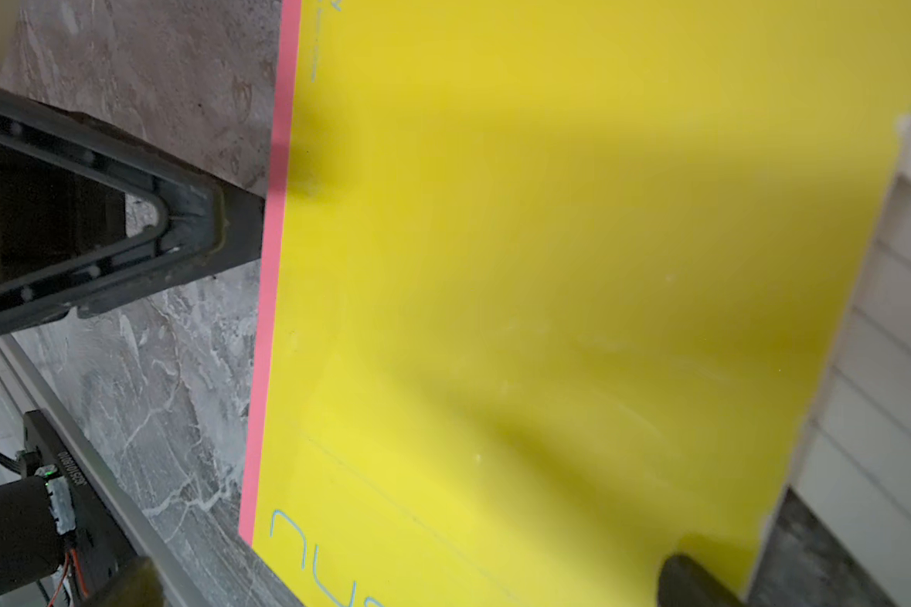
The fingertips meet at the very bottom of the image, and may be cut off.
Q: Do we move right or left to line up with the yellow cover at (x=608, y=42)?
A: right
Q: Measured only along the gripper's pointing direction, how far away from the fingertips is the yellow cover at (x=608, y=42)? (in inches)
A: 1.9in
